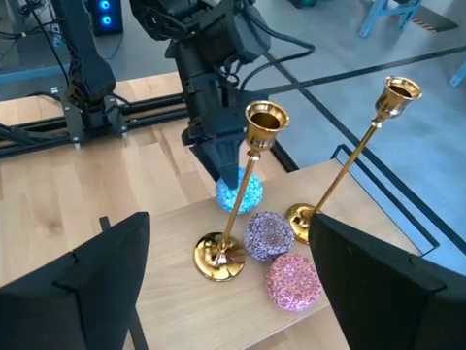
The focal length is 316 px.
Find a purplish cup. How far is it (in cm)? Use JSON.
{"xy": [268, 236], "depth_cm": 39.7}
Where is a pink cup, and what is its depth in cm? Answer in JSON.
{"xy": [294, 280], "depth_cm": 36.1}
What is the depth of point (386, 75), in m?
2.671
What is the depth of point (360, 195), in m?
0.507
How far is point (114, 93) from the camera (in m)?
0.773
